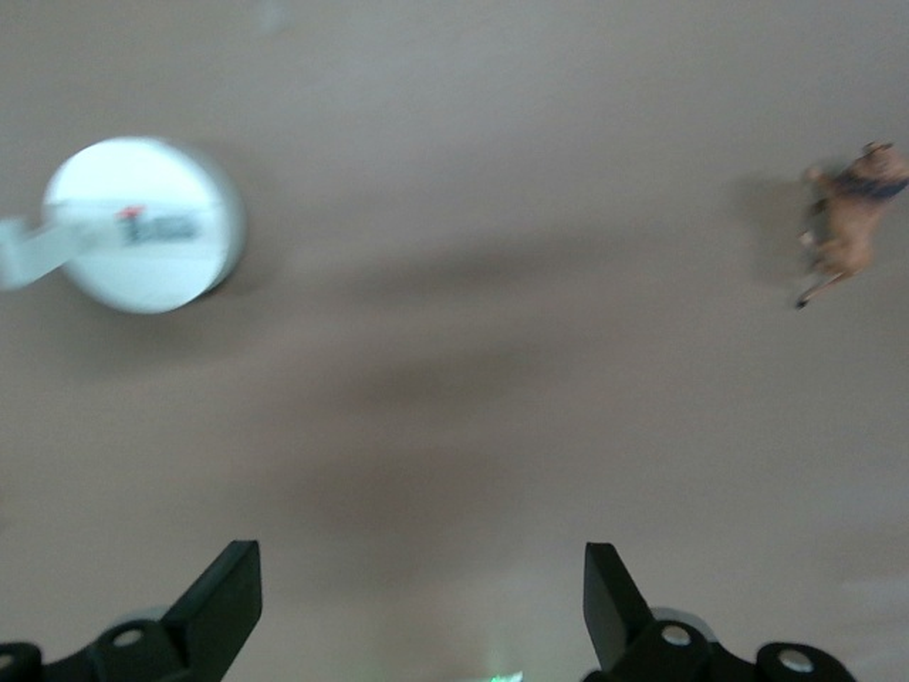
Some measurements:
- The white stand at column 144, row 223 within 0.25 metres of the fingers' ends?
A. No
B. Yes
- A.
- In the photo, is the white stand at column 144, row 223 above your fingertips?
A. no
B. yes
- B.
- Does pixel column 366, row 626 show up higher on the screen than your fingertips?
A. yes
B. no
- B.
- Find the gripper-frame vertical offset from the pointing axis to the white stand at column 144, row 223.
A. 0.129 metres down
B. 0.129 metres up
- B.
